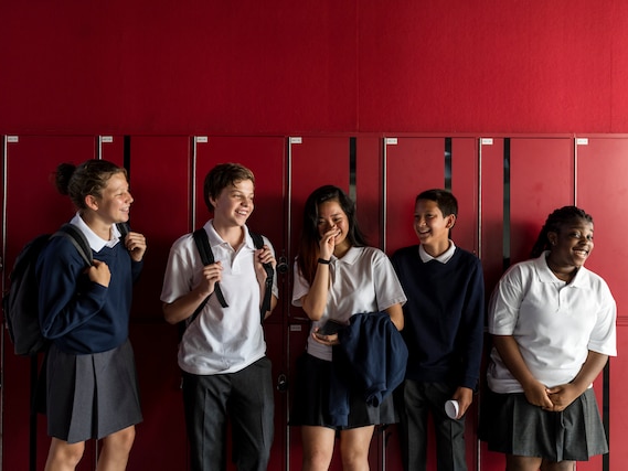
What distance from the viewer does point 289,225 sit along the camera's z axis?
8.16 ft

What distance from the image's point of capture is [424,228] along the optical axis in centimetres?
228

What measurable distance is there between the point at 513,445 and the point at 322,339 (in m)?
0.99

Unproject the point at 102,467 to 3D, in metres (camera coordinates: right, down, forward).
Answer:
(-0.93, 1.02, 2.18)

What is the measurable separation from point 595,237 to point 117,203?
90.1 inches

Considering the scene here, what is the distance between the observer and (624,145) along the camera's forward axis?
2.52m

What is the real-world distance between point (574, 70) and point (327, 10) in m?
1.31

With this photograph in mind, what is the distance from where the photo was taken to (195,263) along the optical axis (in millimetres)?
2147

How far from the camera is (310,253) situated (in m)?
2.23

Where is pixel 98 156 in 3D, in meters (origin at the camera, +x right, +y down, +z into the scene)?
(-1.08, -0.40, 2.49)

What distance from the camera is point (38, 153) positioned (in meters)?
2.49

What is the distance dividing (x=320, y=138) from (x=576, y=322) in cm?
146

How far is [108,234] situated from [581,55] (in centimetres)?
248

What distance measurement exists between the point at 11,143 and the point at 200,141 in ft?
3.12

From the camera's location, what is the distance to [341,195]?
227 centimetres

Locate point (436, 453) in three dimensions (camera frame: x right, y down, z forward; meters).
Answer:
(0.59, 1.05, 2.39)

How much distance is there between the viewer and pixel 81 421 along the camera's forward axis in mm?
1991

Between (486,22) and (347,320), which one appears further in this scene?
(486,22)

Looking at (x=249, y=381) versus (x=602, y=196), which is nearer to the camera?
(x=249, y=381)

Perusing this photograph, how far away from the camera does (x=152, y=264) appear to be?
2472mm

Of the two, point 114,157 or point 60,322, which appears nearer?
point 60,322
